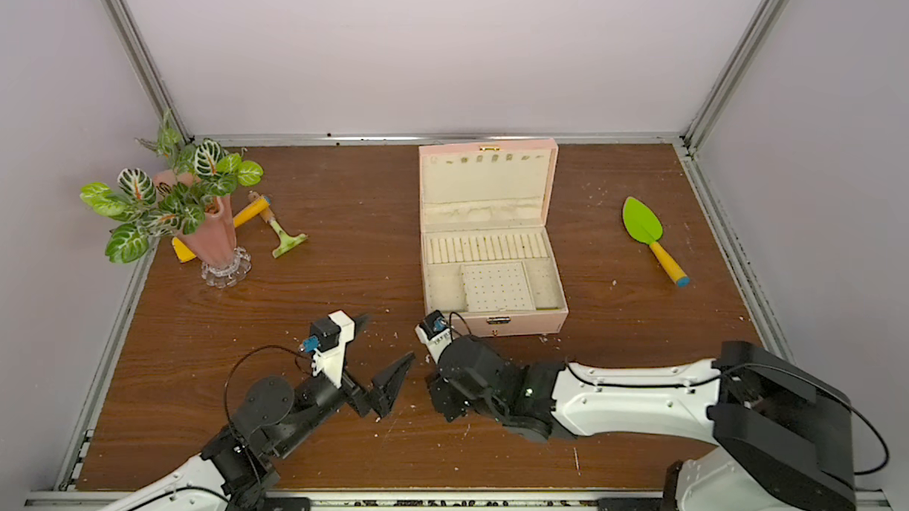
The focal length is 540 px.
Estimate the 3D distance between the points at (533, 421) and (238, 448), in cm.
35.0
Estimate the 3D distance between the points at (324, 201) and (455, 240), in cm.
31.4
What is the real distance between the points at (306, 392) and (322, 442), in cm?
19.5
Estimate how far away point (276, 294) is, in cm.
99.6
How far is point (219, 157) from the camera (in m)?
0.82
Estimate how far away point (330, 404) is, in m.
0.68
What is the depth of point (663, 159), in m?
1.21
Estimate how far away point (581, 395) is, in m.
0.57
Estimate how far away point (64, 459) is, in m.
0.87
